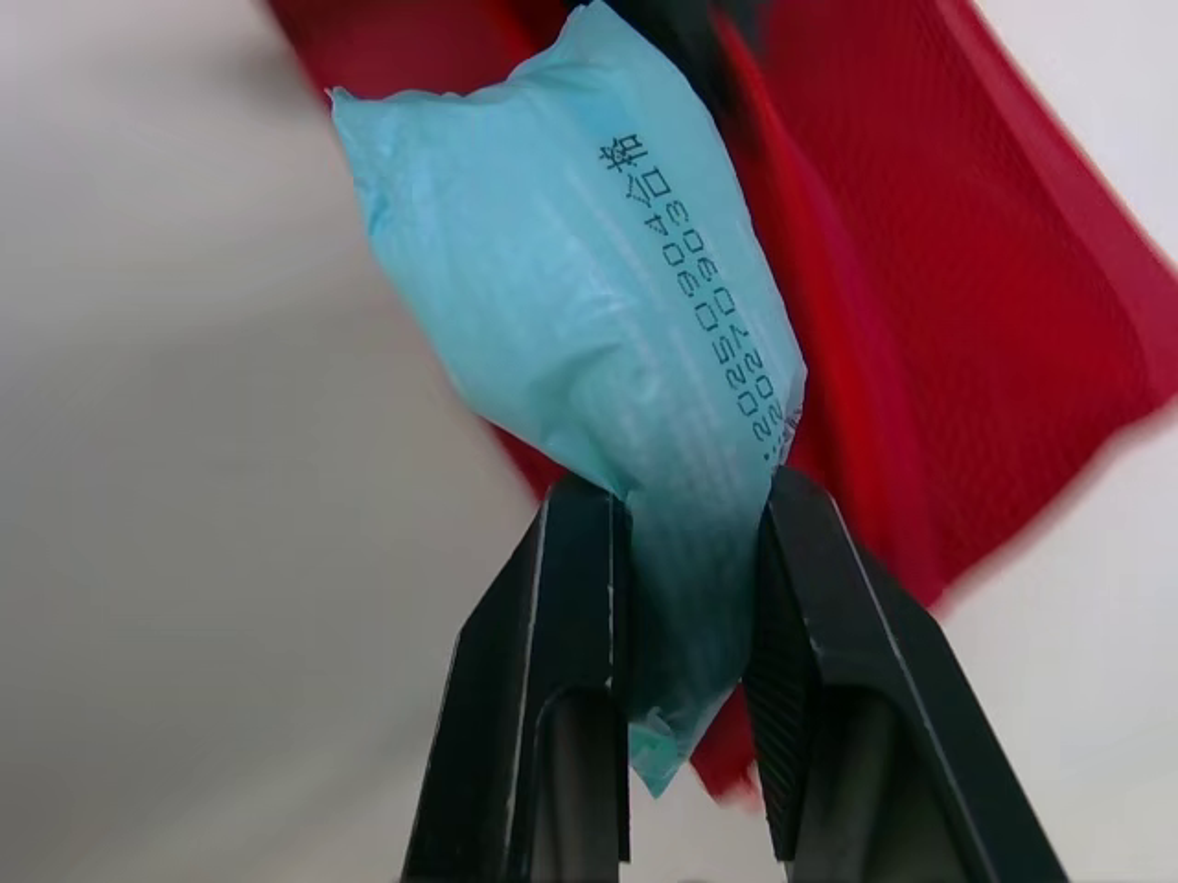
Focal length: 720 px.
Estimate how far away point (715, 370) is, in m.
0.074
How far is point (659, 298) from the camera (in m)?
0.075
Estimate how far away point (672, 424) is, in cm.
7.2
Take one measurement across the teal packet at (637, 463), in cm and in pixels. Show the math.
Real size ≈ 8.0 cm
Opposite edges: (521, 66), (712, 720)
Size in pixels = sqrt((712 - 521)^2 + (720 - 66)^2) = 681 px
